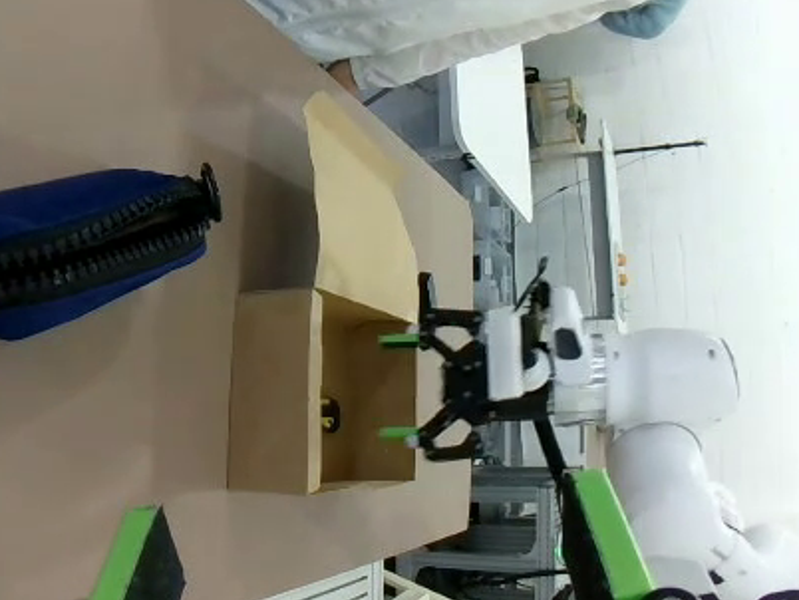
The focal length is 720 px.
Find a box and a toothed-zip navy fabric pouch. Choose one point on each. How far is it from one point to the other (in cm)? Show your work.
Box: at (305, 340), depth ≈ 62.5 cm
Toothed-zip navy fabric pouch: at (18, 261), depth ≈ 34.8 cm
Offset in the image plane ≈ 14.2 cm
Depth offset = 62.5 - 34.8 = 27.7 cm
Total distance = √(offset in the image plane² + depth offset²) = √(14.2² + 27.7²) = 31.1 cm
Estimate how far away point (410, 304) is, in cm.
82.2
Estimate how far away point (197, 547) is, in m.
0.584
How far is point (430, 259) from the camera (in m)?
1.107
